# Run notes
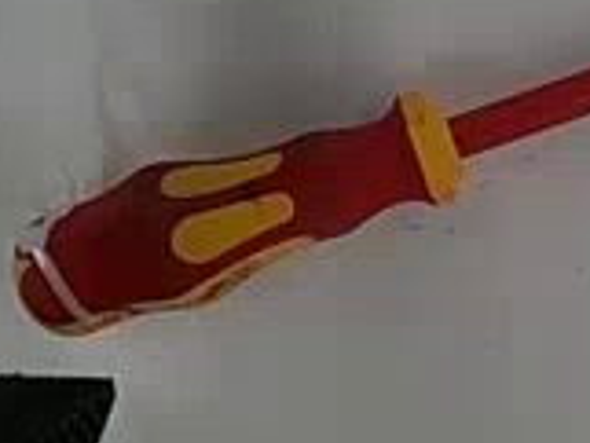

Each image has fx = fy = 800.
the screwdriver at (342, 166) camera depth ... 168 millimeters.
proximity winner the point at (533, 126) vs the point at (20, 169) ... The point at (533, 126).
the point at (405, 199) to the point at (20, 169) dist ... 98 millimeters.
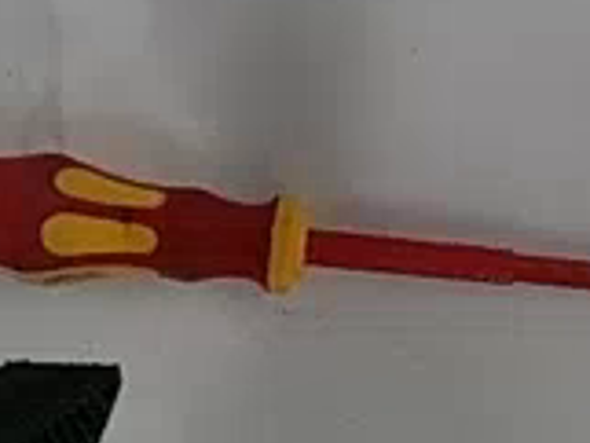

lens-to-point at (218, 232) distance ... 202 millimeters.
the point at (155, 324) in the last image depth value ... 232 millimeters.
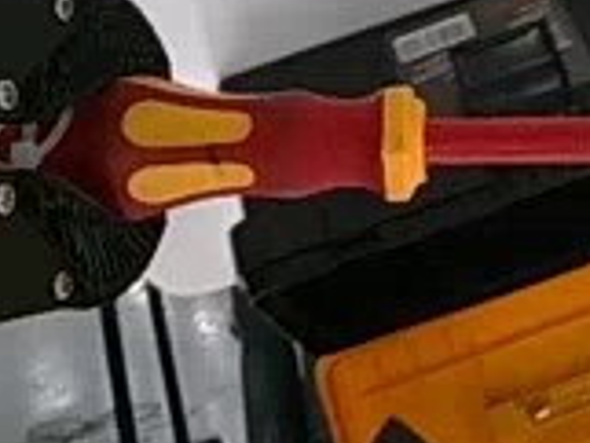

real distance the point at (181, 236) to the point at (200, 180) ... 525 millimeters.
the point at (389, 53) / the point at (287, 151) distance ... 320 millimeters.
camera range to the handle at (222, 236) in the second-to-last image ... 202 millimeters.
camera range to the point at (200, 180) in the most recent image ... 174 millimeters.
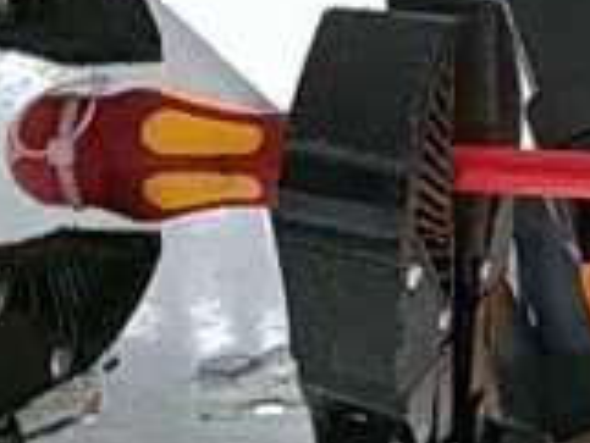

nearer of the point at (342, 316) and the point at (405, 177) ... The point at (405, 177).
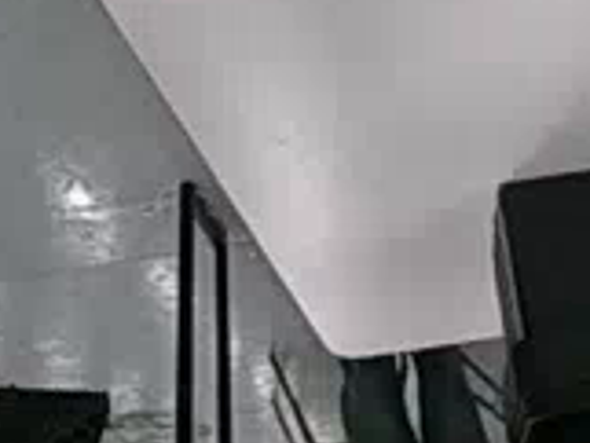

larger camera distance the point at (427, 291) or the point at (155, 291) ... The point at (155, 291).
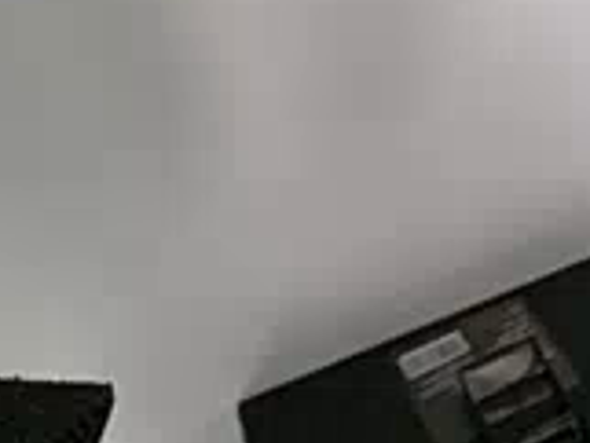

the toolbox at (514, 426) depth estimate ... 503 millimeters.
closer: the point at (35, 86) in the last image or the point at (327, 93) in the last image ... The point at (35, 86) in the last image.
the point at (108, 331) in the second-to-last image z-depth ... 2967 millimeters.
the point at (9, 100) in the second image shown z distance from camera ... 225 millimeters.
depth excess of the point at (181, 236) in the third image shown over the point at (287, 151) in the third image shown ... 521 millimeters.
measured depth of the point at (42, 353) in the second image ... 238 millimeters.
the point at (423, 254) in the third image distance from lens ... 595 millimeters.
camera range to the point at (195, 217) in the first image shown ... 171 millimeters.
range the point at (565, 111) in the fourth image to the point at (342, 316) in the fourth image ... 234 millimeters.
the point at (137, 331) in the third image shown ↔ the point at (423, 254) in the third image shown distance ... 2529 millimeters.
